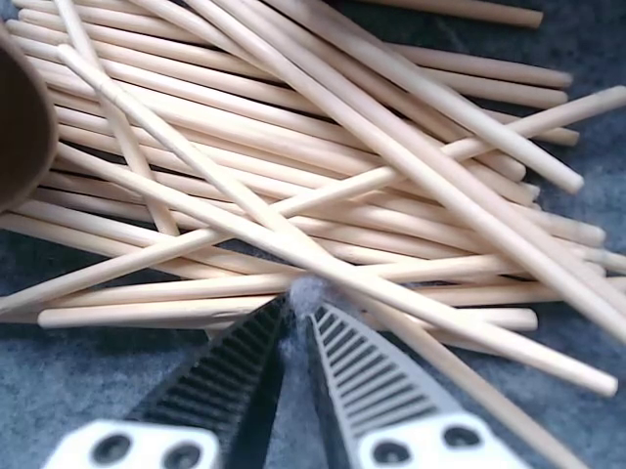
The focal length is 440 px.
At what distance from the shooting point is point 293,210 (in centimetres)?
12.5

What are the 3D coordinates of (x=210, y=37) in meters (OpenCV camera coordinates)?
(-0.033, -0.064, 0.143)

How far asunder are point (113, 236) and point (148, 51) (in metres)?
0.064

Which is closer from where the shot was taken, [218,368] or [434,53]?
[218,368]

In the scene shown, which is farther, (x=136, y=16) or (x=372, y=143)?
(x=136, y=16)

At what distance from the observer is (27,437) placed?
0.147m

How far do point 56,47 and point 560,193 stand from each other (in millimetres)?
171

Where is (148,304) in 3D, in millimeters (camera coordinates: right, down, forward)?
(-49, 21, 131)

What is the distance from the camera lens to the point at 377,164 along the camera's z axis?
130 mm

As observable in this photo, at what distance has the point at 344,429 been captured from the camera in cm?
7.2

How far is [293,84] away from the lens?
0.424ft

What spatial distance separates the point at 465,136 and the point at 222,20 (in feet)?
0.268

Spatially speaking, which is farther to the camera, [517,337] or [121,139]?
[121,139]

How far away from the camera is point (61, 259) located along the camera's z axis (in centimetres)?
15.1

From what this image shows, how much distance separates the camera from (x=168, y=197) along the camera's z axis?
12.6cm

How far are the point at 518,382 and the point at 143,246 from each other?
0.117 metres

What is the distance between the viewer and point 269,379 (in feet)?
0.315
